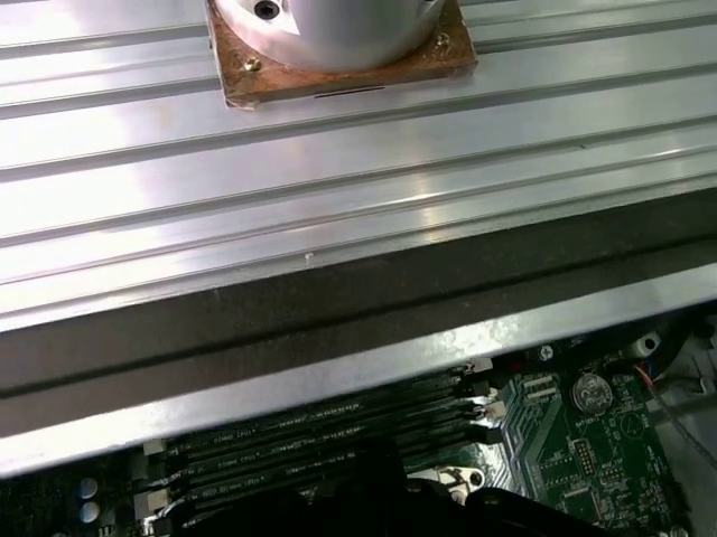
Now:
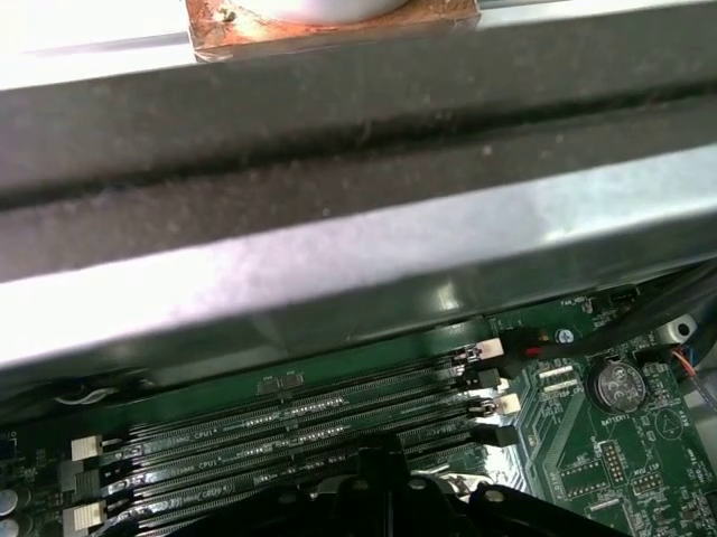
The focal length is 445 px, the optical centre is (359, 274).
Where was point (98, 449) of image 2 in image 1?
[163, 446]
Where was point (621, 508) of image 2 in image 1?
[590, 495]
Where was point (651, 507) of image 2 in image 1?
[615, 494]
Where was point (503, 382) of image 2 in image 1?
[492, 391]
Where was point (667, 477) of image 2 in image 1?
[629, 469]
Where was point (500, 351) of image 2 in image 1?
[490, 366]
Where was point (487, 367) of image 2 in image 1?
[480, 379]
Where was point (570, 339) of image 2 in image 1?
[550, 354]
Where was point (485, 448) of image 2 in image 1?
[477, 445]
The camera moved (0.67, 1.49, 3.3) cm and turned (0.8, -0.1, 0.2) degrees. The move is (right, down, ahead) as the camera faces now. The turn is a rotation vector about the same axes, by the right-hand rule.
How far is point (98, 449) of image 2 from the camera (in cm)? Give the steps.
Match in image 1: (163, 446)
Lens distortion: small
Without the rotation = (163, 446) rotated by (-0.8, 0.1, -0.2) degrees = (163, 454)
Shift in x = 163 - 98 = 65 px
Pixels from centre = 163 - 359 = -196 px
Depth = (focal length · move right - pixels from centre · move ahead) / shift = (445 · 0.67 - (-196) · 3.3) / 65 = (298.15 - (-646.8)) / 65 = 944.95 / 65 = 14.5 cm
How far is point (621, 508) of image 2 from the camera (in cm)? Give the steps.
Match in image 1: (590, 495)
Lens distortion: small
Without the rotation = (590, 495) rotated by (-0.8, 0.1, -0.2) degrees = (593, 502)
Shift in x = 593 - 621 = -28 px
Pixels from centre = 593 - 359 = 234 px
Depth = (focal length · move right - pixels from centre · move ahead) / shift = (445 · 0.67 - 234 · 3.3) / (-28) = (298.15 - 772.2) / (-28) = -474.05 / (-28) = 16.9 cm
